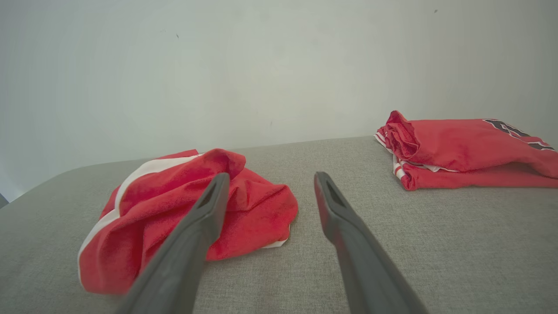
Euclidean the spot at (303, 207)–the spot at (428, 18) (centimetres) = 49.0
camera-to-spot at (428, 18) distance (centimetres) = 42.4
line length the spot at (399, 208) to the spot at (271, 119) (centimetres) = 41.9
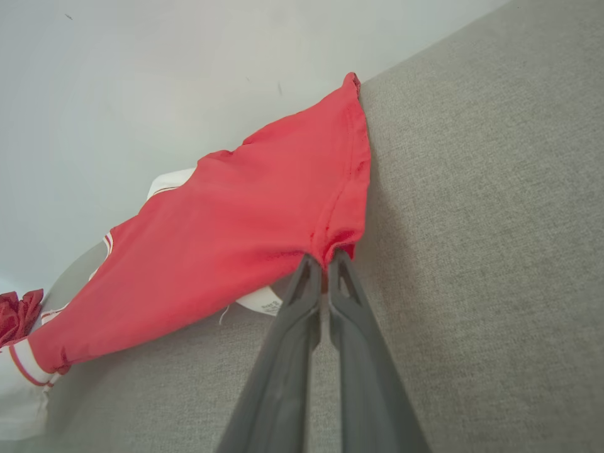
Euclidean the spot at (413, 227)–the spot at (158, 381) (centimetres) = 20.2
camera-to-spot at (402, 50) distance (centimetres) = 44.2
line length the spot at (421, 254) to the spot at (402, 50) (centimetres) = 40.4
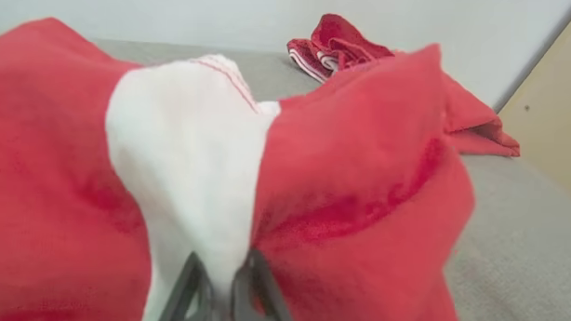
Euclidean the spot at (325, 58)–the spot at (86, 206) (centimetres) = 36.8
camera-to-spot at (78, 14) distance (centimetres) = 47.4
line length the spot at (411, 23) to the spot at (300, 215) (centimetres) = 82.3
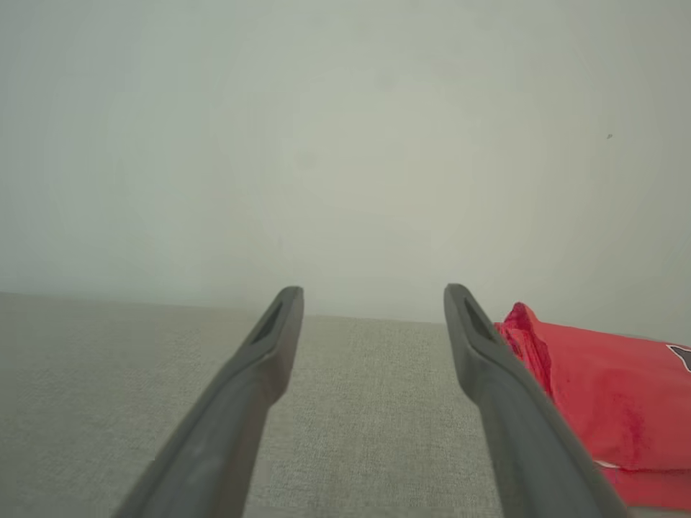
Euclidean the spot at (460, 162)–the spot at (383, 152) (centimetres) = 10.0
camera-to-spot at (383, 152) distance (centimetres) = 46.1
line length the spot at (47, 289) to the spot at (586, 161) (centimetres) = 85.0
